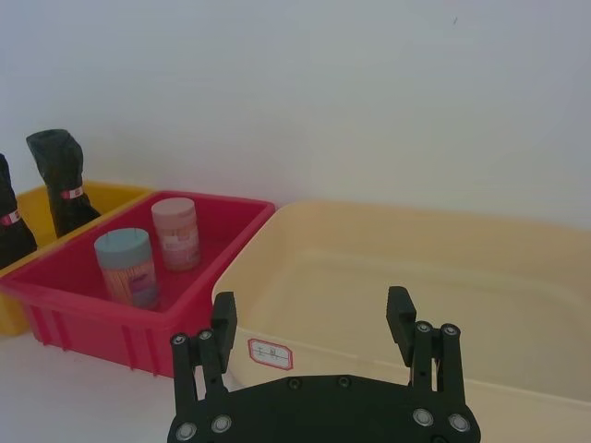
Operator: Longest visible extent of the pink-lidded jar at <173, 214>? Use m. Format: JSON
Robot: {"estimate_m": 0.087}
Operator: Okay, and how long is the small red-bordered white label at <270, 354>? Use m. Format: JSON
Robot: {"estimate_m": 0.032}
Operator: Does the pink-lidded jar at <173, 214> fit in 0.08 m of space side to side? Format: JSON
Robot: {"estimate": true}
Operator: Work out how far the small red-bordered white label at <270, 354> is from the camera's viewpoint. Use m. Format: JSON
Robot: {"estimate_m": 0.249}
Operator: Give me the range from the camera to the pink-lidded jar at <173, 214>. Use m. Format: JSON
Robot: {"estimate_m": 0.408}
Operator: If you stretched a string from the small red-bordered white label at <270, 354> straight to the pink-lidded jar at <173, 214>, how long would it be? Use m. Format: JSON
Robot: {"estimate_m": 0.223}
